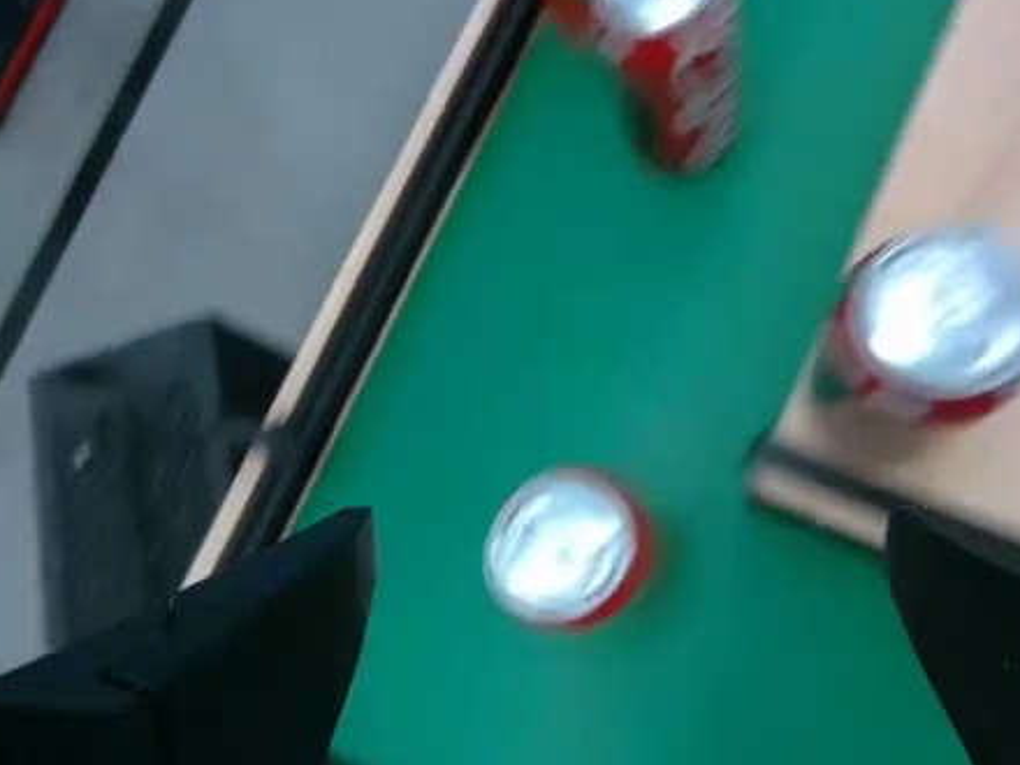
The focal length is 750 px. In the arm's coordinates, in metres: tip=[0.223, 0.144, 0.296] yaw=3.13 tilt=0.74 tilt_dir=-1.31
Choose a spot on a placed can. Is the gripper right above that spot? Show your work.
Placed can: pixel (937, 330)
Where the gripper would land: (726, 644)
Error right in the picture ~ 0.076 m
Error up in the picture ~ 0.080 m
Picture right, in the arm's axes = (cos(yaw), sin(yaw)) = (cos(3.13), sin(3.13)) = (-1.000, 0.012)
Picture up, in the arm's axes = (-sin(yaw), cos(yaw)) = (-0.012, -1.000)
Move = error right * picture right + error up * picture up = 0.076 * (-1.000, 0.012) + 0.080 * (-0.012, -1.000) = (-0.077, -0.079) m
New position = tip + move = (0.223, 0.144) + (-0.077, -0.079) = (0.146, 0.065) m
Distance to move = sqrt((-0.077)**2 + (-0.079)**2) = 0.110 m
Lined up (within 0.02 m)? 0.110 >= 0.02, so no
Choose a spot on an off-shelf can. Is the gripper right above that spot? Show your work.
Off-shelf can: pixel (566, 545)
Where the gripper would land: (726, 644)
Error right in the picture ~ -0.049 m
Error up in the picture ~ 0.029 m
Picture right, in the arm's axes = (cos(yaw), sin(yaw)) = (cos(3.13), sin(3.13)) = (-1.000, 0.012)
Picture up, in the arm's axes = (-sin(yaw), cos(yaw)) = (-0.012, -1.000)
Move = error right * picture right + error up * picture up = -0.049 * (-1.000, 0.012) + 0.029 * (-0.012, -1.000) = (0.049, -0.030) m
New position = tip + move = (0.223, 0.144) + (0.049, -0.030) = (0.272, 0.114) m
Distance to move = sqrt(0.049**2 + (-0.030)**2) = 0.057 m
Lined up (within 0.02 m)? 0.057 >= 0.02, so no
